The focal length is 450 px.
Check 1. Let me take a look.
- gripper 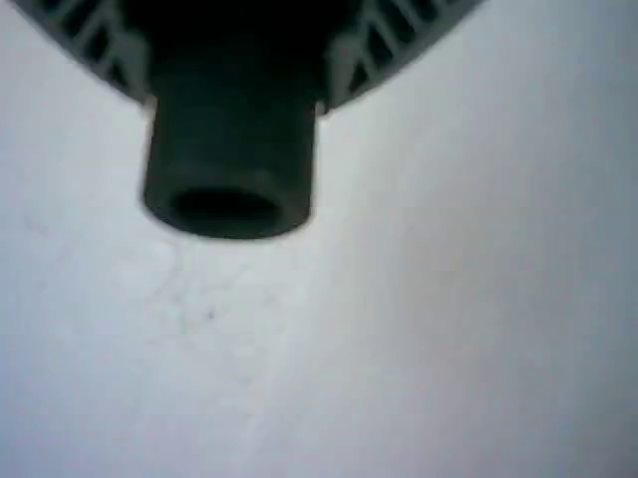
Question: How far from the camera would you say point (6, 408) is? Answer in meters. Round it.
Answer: 0.22 m.

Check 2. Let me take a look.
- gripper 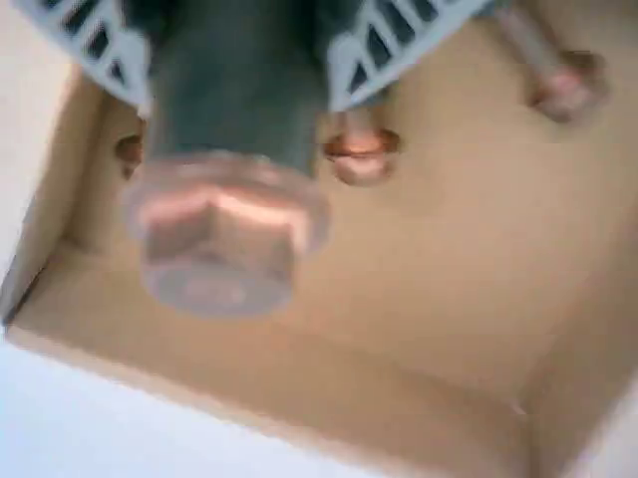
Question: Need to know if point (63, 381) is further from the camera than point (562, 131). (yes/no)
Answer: Yes.

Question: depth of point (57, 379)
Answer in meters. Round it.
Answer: 0.25 m.

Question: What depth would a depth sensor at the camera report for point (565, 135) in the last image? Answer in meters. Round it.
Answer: 0.18 m.

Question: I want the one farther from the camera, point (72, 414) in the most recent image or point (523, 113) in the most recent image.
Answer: Point (72, 414) in the most recent image.

